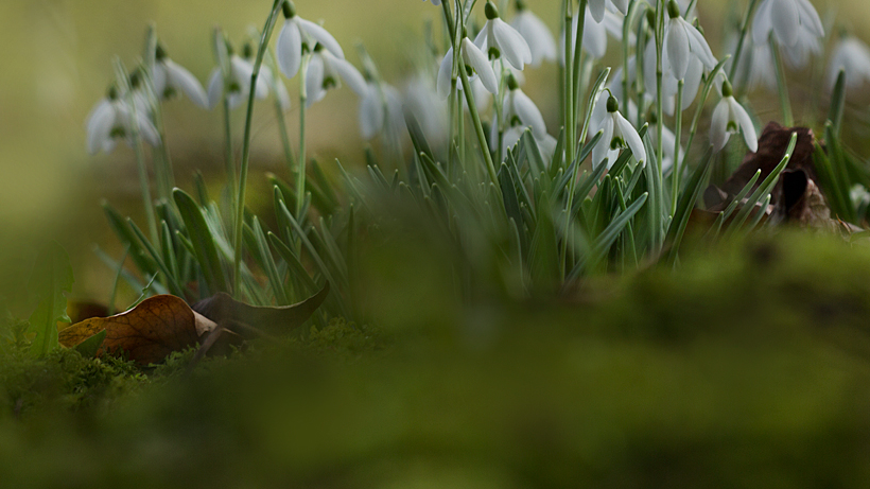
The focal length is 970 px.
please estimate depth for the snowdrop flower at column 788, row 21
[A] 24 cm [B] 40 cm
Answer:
[B] 40 cm
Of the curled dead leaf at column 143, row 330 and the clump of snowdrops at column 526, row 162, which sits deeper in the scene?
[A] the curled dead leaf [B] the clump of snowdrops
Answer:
[B] the clump of snowdrops
